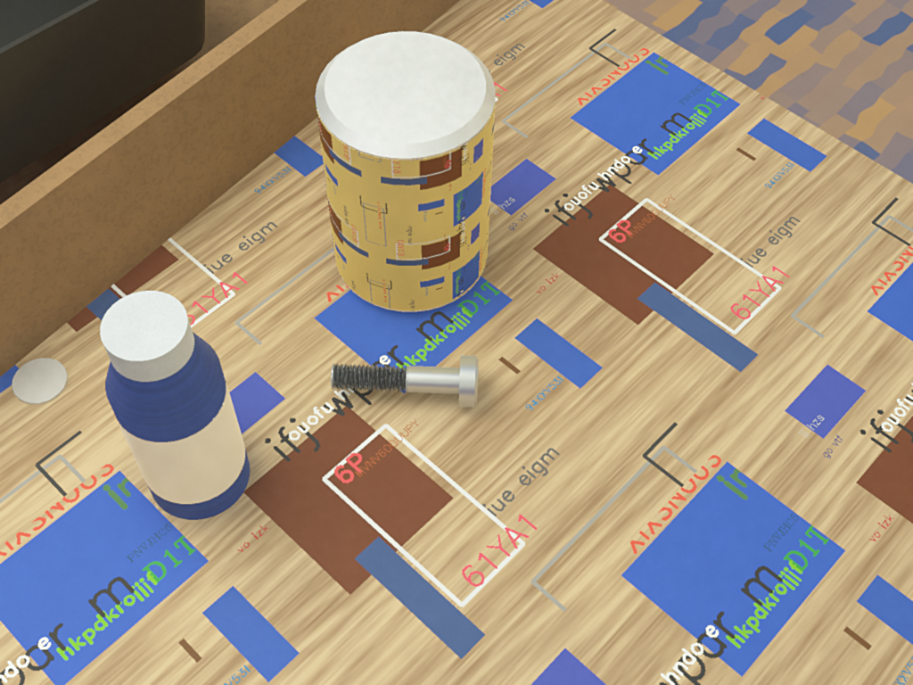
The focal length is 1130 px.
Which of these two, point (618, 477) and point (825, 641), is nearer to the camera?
point (825, 641)

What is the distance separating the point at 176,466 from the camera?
0.433 meters

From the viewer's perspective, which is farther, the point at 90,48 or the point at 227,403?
the point at 90,48

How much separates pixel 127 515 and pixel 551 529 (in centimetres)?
17.7

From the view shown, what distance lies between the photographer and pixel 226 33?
2.094 ft

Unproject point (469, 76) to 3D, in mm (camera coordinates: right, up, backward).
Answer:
(5, 109, -465)

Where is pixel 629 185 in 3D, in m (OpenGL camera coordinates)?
(0.088, 0.080, -0.580)

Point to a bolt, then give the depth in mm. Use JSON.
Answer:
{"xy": [413, 379], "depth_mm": 492}

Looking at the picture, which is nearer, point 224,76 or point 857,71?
point 224,76

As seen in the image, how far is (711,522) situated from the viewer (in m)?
0.473

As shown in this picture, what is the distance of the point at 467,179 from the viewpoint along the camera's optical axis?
1.539ft

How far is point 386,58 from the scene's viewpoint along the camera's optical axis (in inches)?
18.53

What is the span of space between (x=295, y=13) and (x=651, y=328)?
0.227 meters

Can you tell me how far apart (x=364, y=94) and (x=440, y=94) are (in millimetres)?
31

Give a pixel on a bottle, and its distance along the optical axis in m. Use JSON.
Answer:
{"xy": [173, 407], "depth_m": 0.405}

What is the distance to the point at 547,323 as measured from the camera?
530 mm

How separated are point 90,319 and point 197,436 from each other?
138 mm

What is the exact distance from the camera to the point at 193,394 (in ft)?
1.337

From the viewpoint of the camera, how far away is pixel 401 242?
0.486 meters
